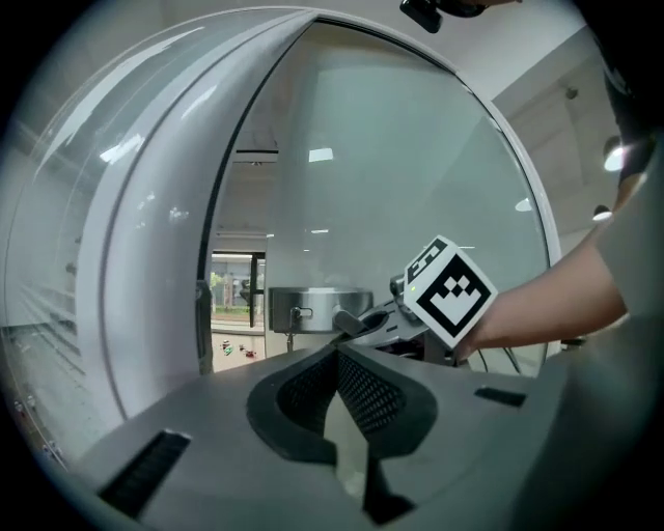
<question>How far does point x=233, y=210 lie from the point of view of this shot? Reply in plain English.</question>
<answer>Relative to the camera, point x=233, y=210 sits at a depth of 3.01 metres.</answer>
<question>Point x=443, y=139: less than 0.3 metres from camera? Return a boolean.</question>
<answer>false</answer>
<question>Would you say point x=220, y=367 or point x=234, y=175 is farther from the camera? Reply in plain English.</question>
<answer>In this photo, of point x=220, y=367 and point x=234, y=175, the more distant one is point x=234, y=175.</answer>
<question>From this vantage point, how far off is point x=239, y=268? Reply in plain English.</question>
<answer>The distance between the lens and point x=239, y=268 is 3.30 metres.</answer>
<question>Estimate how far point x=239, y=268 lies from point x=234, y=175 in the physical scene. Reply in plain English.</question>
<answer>The straight-line distance between point x=234, y=175 and point x=239, y=268 is 2.06 metres.</answer>
